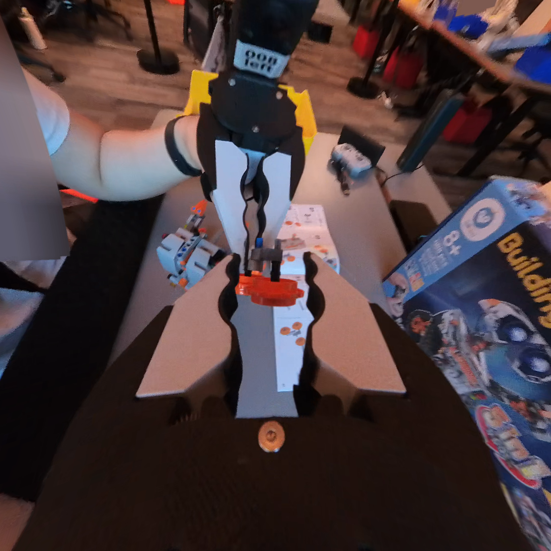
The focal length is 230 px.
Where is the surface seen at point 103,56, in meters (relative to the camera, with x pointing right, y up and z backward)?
(-1.643, 2.095, -2.208)

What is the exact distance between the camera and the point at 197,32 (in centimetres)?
165.0

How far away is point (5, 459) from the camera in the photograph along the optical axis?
221 mm

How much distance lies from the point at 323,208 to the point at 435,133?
1.142 ft

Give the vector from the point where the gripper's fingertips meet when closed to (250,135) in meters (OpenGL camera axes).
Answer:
(-0.019, 0.101, -0.035)

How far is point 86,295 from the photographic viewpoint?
315 millimetres

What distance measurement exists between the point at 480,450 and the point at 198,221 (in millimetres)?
315

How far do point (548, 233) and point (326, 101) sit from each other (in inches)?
116.45

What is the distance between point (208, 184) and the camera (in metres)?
0.20

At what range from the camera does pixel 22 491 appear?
0.699 ft

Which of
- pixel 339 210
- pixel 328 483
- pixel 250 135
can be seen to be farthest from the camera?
pixel 339 210

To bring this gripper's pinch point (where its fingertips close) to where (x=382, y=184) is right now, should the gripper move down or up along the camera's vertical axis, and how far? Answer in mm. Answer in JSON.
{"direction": "up", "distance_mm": 226}

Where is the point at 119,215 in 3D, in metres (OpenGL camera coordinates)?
(-0.266, 0.102, -0.393)

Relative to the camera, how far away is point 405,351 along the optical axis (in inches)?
2.90

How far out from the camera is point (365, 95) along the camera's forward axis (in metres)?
2.67

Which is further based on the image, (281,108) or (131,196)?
(131,196)

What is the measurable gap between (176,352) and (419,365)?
2.94 inches

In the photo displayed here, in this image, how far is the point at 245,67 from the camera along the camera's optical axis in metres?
0.18

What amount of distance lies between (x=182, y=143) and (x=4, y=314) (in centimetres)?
29.3

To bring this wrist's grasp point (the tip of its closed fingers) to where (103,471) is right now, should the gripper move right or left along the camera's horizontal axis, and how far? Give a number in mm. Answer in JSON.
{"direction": "left", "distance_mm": 34}

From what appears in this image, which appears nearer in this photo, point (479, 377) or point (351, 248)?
point (479, 377)

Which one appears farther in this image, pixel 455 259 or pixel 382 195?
pixel 382 195

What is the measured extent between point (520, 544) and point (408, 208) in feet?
2.07

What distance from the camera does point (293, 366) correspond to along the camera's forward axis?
0.33 m

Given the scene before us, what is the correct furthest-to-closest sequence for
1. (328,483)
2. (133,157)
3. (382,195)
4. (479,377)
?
(382,195)
(133,157)
(479,377)
(328,483)

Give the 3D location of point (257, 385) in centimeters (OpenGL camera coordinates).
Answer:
(-2.4, -14.7, -30.8)

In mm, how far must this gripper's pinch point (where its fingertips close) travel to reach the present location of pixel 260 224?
52
